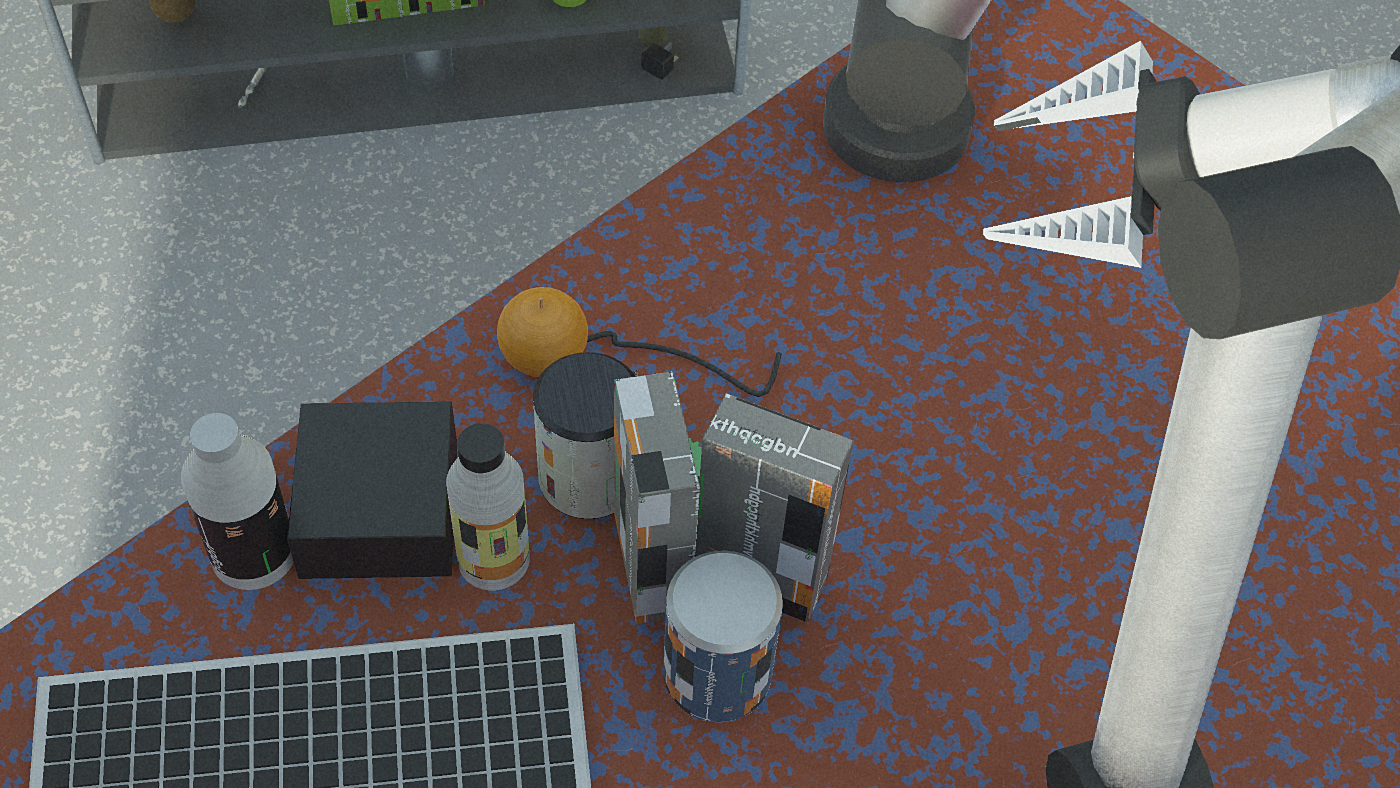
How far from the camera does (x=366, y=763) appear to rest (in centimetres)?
119.3

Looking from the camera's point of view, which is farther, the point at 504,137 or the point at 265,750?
the point at 504,137

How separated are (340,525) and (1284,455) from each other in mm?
695

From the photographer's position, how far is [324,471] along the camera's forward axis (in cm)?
127.1

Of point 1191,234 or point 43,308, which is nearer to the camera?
point 1191,234

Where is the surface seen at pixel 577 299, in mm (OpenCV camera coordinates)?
(-96, -74, 1435)

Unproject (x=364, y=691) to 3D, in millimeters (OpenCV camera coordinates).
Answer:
(-223, 198, 1221)

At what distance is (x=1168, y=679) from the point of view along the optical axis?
0.96 m

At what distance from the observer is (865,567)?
130.8 centimetres

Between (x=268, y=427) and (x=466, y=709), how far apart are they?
106.3 cm

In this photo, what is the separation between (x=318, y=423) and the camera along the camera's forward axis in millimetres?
1293

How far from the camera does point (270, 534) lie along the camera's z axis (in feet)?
4.07

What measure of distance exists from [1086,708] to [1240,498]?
1.412ft

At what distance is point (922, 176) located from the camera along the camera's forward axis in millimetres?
1509

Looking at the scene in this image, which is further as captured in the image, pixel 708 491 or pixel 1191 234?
pixel 708 491

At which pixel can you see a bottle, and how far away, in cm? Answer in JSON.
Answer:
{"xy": [488, 510], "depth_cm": 120.0}

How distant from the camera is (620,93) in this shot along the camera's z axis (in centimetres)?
251.4

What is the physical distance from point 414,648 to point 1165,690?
1.707 ft

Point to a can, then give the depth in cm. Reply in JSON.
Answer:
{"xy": [721, 635], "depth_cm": 115.1}
